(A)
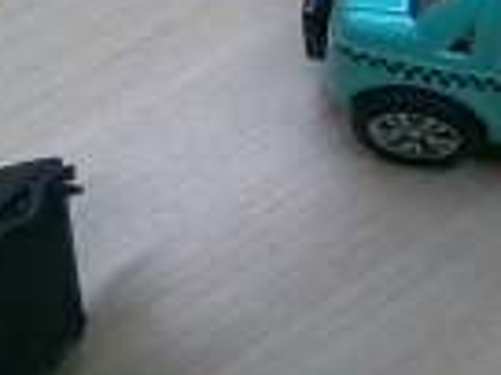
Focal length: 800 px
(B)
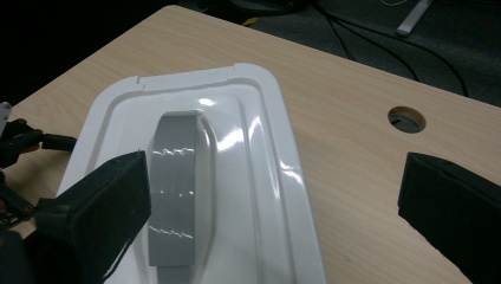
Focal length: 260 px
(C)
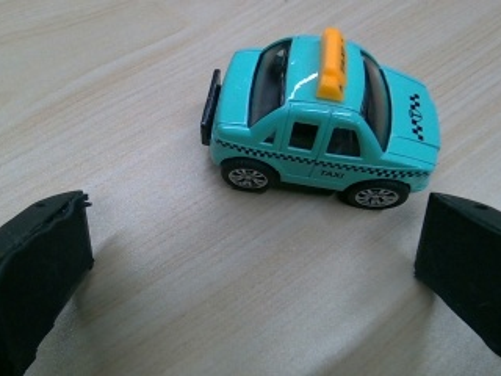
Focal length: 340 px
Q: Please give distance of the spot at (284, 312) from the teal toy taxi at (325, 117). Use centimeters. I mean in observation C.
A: Best guess: 5.2 centimetres.
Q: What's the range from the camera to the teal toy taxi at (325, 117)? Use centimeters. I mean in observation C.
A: Close to 8.6 centimetres.
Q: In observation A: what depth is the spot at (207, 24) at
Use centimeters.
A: Estimated at 12.1 centimetres.
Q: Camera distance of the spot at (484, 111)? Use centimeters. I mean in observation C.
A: 12.9 centimetres, roughly.
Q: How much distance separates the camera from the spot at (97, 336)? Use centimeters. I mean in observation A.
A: Roughly 10.4 centimetres.
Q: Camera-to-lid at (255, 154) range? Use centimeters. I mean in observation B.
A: The camera is 19.6 centimetres from the lid at (255, 154).
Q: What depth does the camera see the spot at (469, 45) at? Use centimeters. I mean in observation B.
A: About 137.9 centimetres.
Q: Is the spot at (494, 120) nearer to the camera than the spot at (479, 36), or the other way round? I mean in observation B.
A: Closer: the spot at (494, 120)
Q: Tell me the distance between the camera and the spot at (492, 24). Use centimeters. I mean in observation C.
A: I'd estimate 15.0 centimetres.
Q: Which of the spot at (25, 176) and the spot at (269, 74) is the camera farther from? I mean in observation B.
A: The spot at (25, 176).
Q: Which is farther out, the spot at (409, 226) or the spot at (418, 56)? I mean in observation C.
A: Farther: the spot at (418, 56)
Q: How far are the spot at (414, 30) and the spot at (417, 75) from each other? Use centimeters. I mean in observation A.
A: 0.6 centimetres or so.
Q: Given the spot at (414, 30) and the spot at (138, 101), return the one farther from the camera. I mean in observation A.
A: Probably the spot at (138, 101).
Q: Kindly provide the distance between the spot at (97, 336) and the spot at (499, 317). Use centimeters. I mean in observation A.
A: Around 5.0 centimetres.
